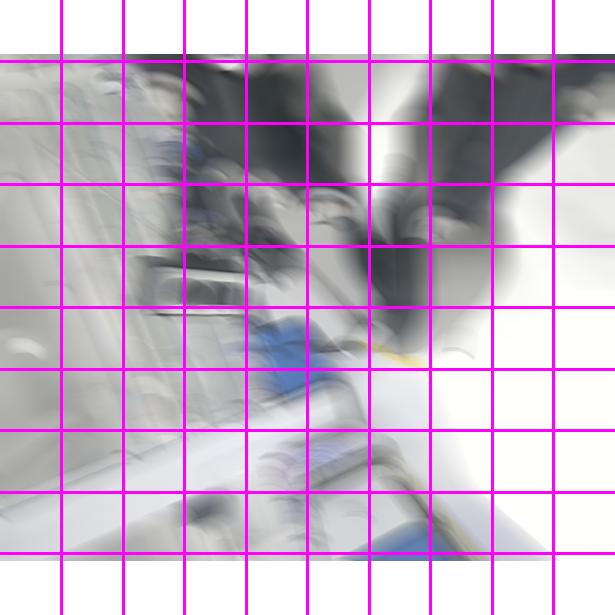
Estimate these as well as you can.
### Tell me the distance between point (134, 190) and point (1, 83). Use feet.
4.0

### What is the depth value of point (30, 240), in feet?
14.9

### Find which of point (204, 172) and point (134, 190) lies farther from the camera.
point (134, 190)

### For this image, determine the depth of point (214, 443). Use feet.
10.5

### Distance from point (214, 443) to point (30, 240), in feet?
9.0

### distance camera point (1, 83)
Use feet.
14.7

